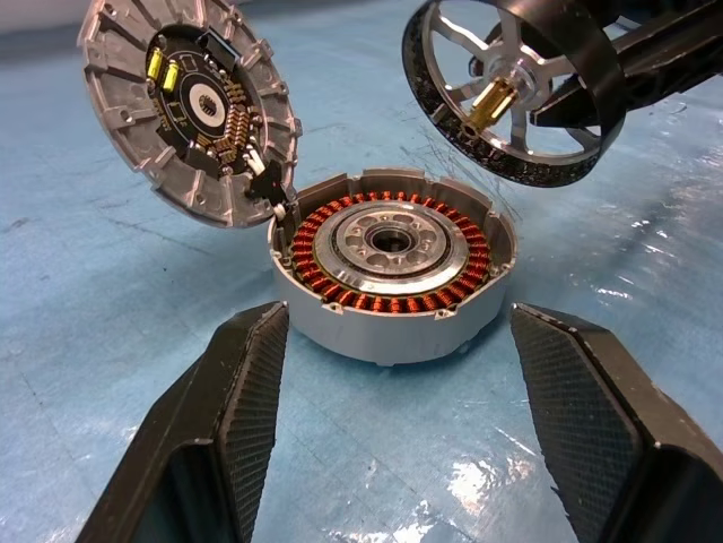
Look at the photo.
> Using the wrist camera's axes, express the position of the lid located at (189, 95) relative to the round silver metal motor housing located at (380, 338) as left/right, up/down and forward/back distances. Roughly is fine.
left: 0.07 m; up: 0.08 m; forward: 0.01 m
> Given a maximum jaw aperture of 0.2 m, is the round silver metal motor housing too wide to be grasped between the jaws?
no
